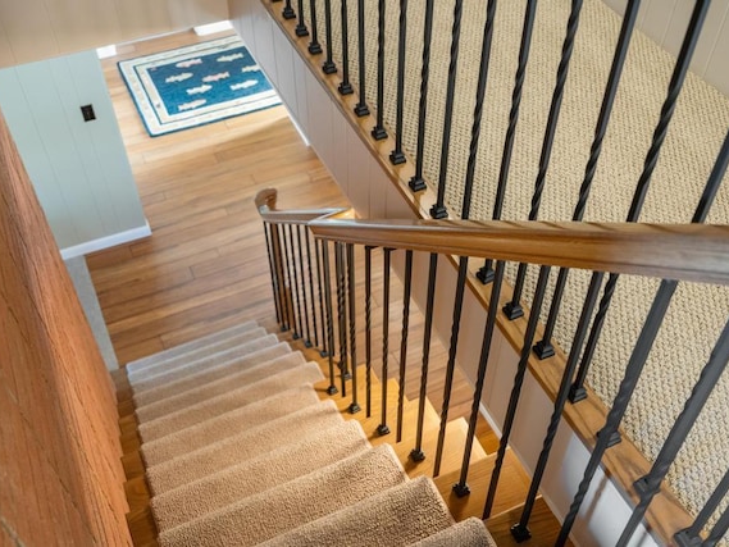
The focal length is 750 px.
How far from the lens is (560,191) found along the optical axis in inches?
73.8

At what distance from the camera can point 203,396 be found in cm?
340

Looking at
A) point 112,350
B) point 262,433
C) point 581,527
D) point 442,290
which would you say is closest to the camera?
point 581,527

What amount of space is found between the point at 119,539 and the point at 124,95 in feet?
19.6

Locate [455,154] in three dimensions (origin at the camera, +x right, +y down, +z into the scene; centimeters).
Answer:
(24, -32, 202)

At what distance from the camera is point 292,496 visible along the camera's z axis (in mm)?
2047

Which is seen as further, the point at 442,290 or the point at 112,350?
the point at 112,350

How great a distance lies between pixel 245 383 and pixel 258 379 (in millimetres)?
60

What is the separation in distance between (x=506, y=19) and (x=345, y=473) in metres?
1.53

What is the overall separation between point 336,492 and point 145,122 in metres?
5.45

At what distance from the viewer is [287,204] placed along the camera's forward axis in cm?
590

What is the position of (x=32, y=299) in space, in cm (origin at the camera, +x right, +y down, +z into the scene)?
(-79, 6, 181)

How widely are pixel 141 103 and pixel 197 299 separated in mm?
2596

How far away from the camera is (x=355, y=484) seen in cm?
205

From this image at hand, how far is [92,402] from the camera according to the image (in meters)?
2.51

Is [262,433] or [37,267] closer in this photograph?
[37,267]

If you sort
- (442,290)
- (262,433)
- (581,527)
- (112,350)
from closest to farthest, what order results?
(581,527) → (442,290) → (262,433) → (112,350)

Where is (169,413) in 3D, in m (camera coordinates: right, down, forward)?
(-0.85, 0.61, 3.30)

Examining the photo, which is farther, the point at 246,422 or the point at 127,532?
the point at 246,422

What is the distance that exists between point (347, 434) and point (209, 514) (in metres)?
0.51

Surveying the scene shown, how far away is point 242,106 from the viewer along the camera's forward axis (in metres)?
6.89

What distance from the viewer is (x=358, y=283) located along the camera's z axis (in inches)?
208

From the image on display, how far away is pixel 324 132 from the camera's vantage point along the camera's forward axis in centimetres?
268
